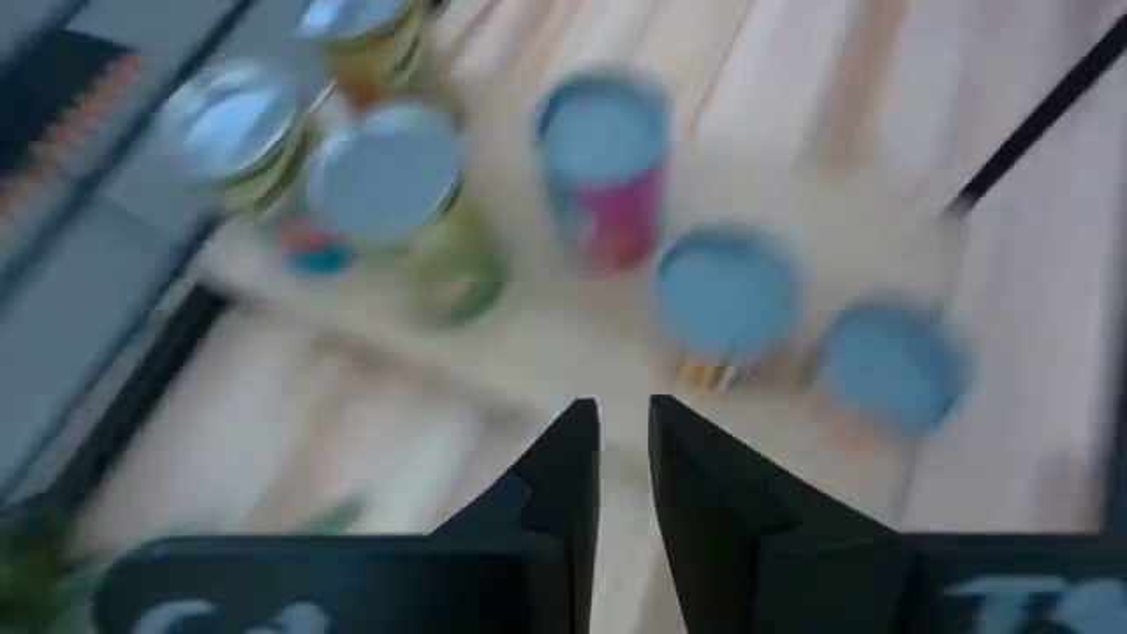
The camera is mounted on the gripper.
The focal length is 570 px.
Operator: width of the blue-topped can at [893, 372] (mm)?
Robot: 63 mm, roughly.
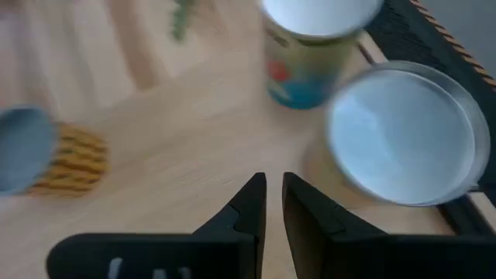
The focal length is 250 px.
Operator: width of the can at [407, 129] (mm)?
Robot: 68 mm, roughly.
